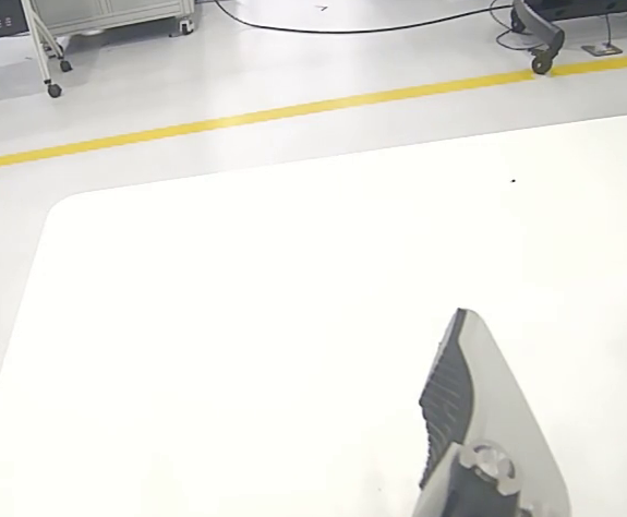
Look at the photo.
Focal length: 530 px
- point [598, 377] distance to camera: 33.6cm.
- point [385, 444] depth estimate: 30.5cm.
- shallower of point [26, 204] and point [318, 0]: Point [26, 204].
